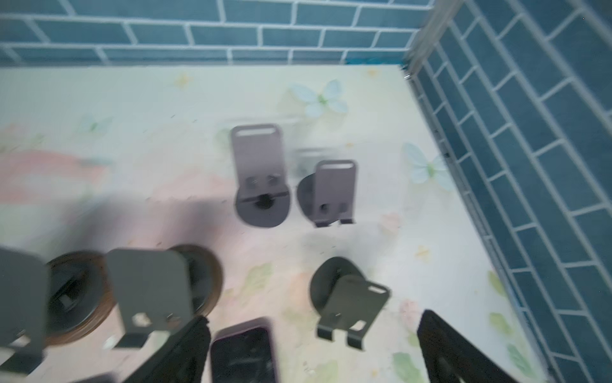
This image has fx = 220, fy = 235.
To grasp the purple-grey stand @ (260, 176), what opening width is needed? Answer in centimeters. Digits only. 5.9
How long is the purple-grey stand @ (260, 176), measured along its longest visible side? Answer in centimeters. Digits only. 13.8
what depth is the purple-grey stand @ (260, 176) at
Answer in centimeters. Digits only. 26.5
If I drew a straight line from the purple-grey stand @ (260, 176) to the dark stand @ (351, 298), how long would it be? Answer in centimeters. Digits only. 16.8
